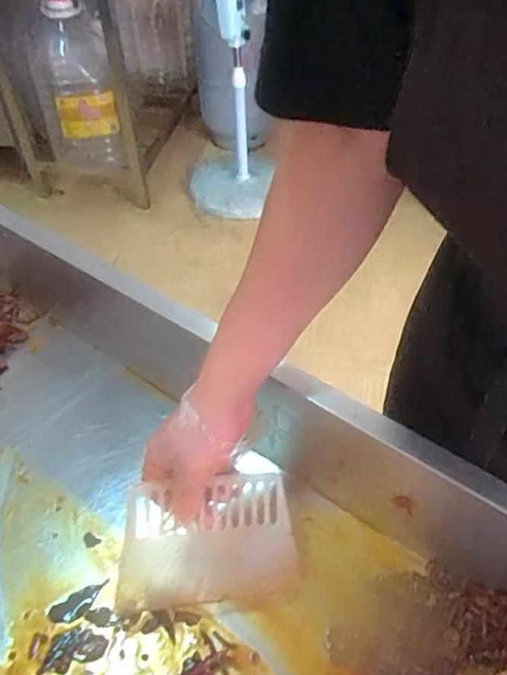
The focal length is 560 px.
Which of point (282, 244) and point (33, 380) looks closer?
point (282, 244)

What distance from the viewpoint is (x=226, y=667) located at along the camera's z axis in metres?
0.469

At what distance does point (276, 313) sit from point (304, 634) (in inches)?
11.55

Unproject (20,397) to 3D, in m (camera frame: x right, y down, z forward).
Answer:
(-0.275, 0.073, 0.672)

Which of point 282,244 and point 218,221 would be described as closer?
point 282,244

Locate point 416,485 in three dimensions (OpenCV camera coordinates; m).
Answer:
(0.159, 0.145, 0.529)

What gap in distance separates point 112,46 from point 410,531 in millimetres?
1297

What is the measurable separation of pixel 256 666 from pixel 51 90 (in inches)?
58.81

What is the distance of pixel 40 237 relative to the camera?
2.026 ft

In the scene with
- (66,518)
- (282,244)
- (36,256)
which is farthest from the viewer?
(36,256)

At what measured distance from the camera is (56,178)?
5.839ft

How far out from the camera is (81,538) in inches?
22.07

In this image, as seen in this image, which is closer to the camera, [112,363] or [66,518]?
[66,518]

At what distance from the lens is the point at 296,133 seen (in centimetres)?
39.0

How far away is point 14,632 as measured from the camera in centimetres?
49.4

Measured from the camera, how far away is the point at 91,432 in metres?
0.636

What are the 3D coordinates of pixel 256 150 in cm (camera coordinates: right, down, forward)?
(1.4, -60.0, 182.6)

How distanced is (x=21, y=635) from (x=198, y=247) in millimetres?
1338

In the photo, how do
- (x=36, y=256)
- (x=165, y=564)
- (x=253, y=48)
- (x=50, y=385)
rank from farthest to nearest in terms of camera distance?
(x=253, y=48)
(x=36, y=256)
(x=50, y=385)
(x=165, y=564)

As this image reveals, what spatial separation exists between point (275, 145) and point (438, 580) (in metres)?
1.599

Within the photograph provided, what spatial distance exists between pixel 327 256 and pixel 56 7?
1.246m

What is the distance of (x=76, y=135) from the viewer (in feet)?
4.998

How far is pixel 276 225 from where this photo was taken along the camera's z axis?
0.418m
